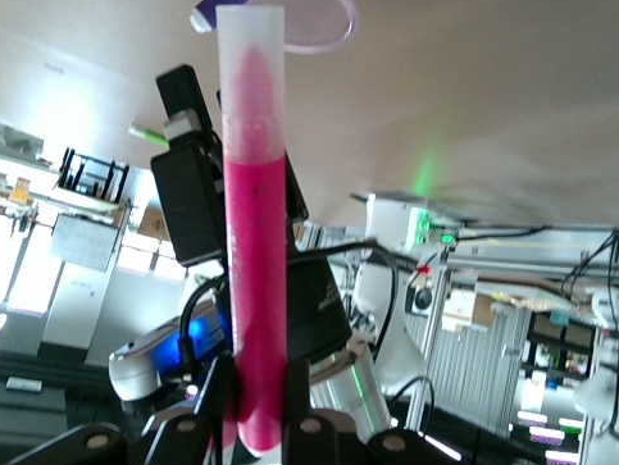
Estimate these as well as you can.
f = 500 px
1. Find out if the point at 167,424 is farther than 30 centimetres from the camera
No.
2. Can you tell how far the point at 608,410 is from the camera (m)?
Approx. 1.526 metres.
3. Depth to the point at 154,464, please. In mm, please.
Approx. 105 millimetres.
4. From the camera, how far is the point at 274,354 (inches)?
Approx. 5.8 inches.
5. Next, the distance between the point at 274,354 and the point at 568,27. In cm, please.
Approx. 35.8 centimetres.
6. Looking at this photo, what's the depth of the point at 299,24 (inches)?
Approx. 12.3 inches.
